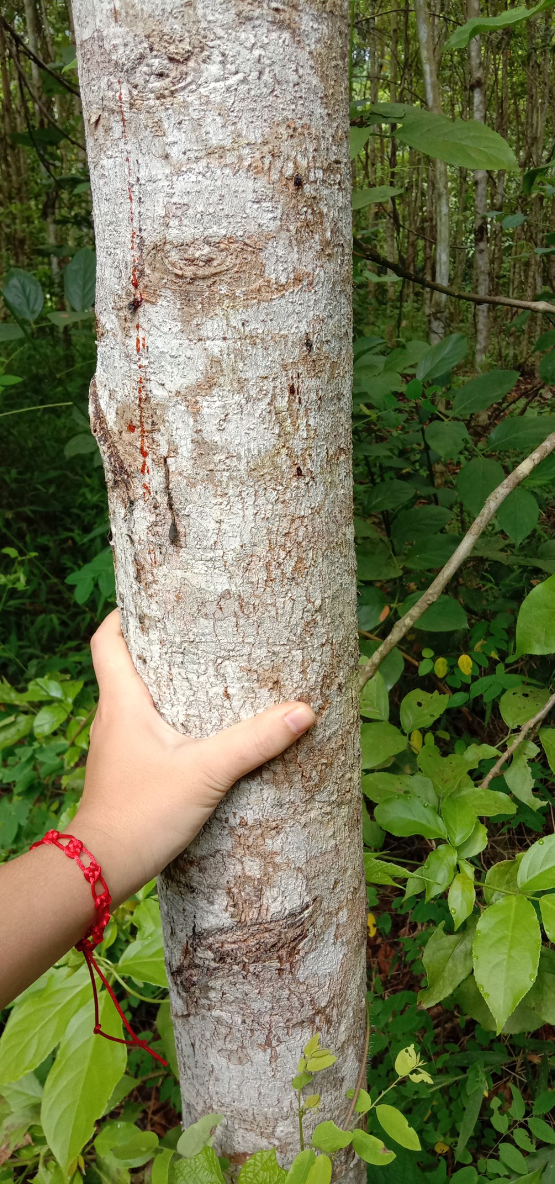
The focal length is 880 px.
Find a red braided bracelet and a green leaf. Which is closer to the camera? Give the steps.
Red braided bracelet: pixel (96, 927), depth: about 42.0 cm
Green leaf: pixel (80, 1080), depth: about 53.0 cm
Comparison: 42.0 < 53.0
Closer: red braided bracelet
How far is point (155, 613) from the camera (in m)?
0.425
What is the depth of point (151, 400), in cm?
39.4
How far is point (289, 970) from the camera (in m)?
0.456
